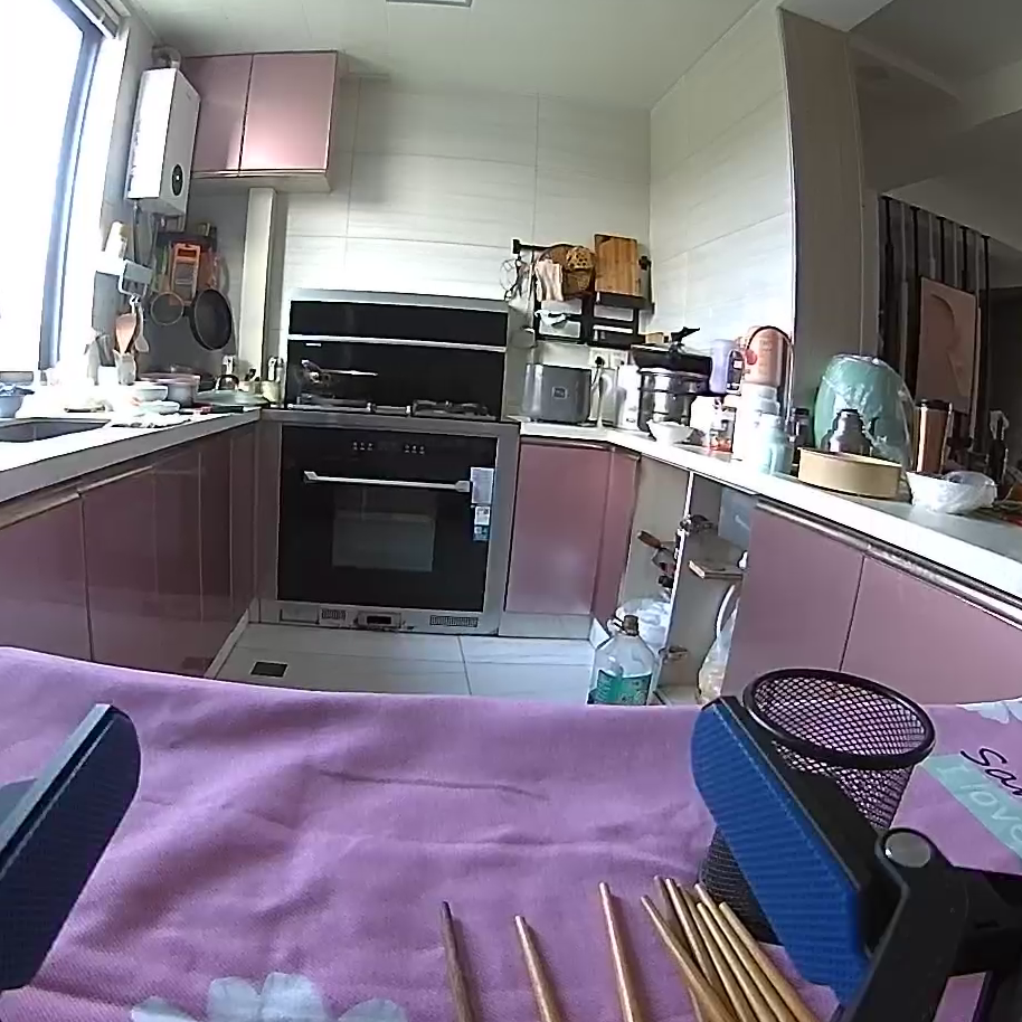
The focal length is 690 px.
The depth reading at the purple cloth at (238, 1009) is 0.6 ft.
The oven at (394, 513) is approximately 2.7 ft in width.
